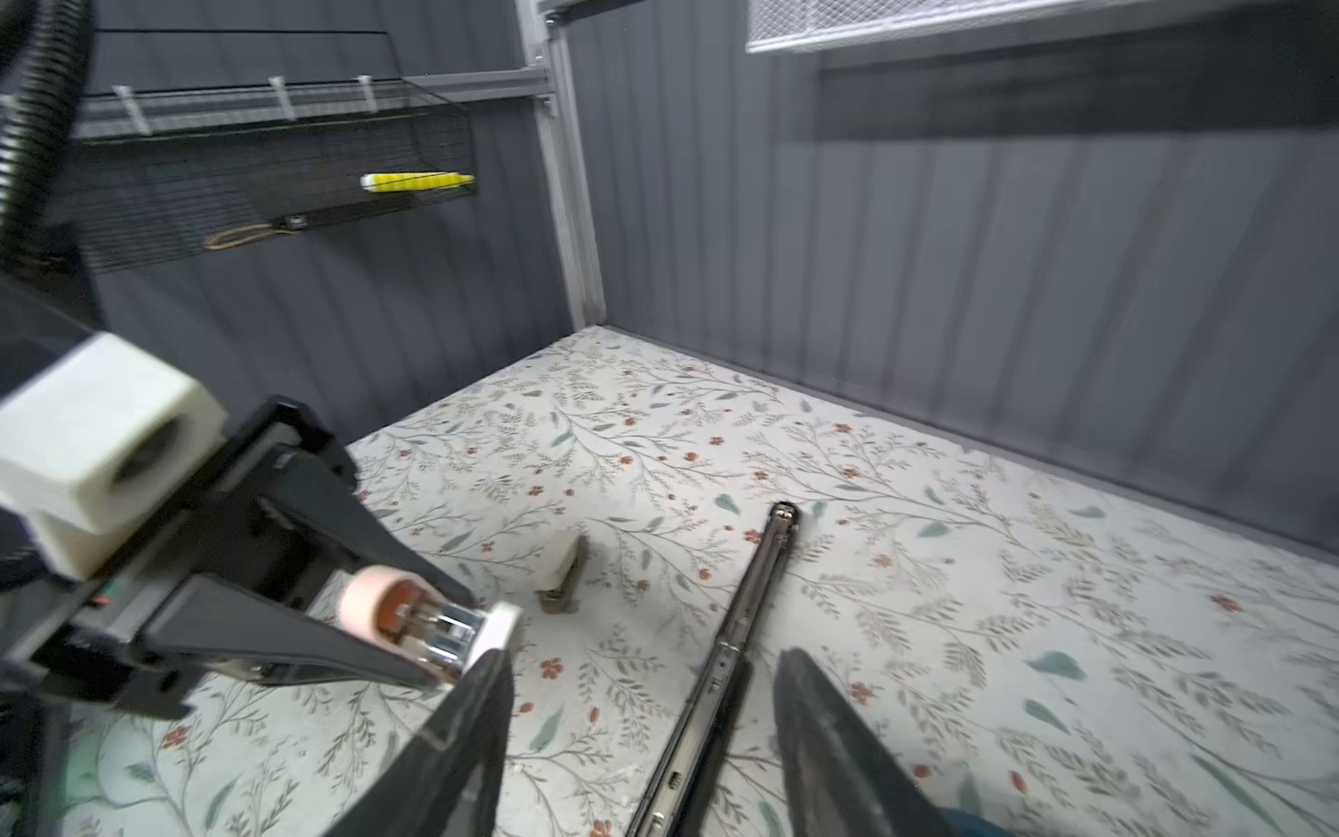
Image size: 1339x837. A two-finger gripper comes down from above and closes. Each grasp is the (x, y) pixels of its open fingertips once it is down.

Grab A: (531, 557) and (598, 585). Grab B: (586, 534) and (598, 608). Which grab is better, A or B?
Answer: A

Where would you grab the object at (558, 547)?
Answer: [[517, 594], [607, 561]]

